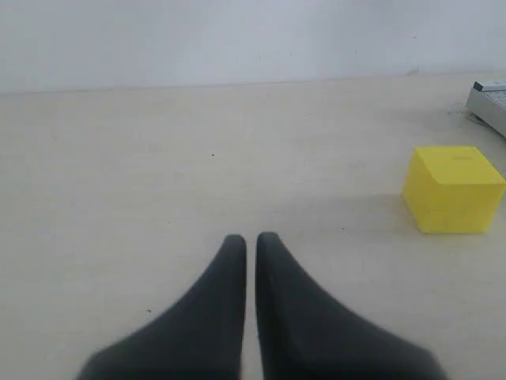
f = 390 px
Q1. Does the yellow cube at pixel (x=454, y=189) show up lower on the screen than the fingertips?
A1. No.

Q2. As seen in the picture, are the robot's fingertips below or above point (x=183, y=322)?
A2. Above.

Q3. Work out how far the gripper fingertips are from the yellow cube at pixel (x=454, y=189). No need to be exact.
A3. 11 inches.

